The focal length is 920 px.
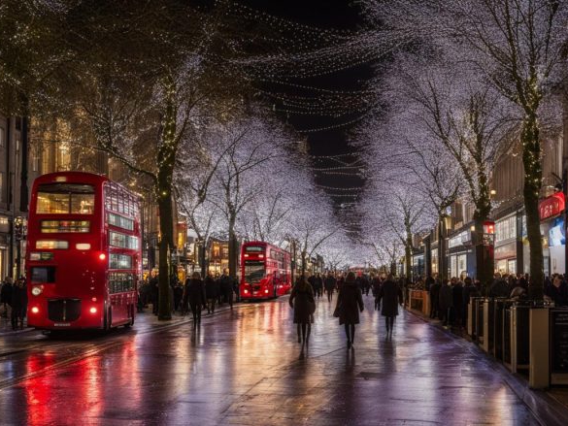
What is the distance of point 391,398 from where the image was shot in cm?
1295

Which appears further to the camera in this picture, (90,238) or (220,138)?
(220,138)

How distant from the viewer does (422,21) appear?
975 inches

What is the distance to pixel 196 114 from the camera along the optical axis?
37.0 m

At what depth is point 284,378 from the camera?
1533 centimetres

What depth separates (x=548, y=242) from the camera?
4667 centimetres

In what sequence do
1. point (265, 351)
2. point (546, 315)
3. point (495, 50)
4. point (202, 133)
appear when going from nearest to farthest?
1. point (546, 315)
2. point (265, 351)
3. point (495, 50)
4. point (202, 133)

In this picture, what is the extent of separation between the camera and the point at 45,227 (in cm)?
2516

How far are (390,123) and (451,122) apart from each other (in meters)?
9.33

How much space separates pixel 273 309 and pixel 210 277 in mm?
6072

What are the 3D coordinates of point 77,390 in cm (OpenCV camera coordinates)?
(-309, 265, 1367)

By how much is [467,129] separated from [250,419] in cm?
2696

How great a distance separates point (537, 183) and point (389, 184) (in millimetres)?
41855

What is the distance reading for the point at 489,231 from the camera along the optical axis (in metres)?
35.3

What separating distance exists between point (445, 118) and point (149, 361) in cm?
2311

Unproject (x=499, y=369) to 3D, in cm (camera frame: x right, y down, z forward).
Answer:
(394, 286, 1700)

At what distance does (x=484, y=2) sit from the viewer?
77.3 feet

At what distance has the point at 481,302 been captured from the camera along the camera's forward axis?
71.6 feet

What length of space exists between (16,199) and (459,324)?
23.9 metres

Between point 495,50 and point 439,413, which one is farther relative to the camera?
point 495,50

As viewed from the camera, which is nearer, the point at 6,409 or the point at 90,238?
the point at 6,409

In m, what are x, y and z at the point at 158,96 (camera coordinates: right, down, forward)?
(-5.12, -4.77, 37.57)

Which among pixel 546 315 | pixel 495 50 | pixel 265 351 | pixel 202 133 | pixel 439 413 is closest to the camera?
pixel 439 413
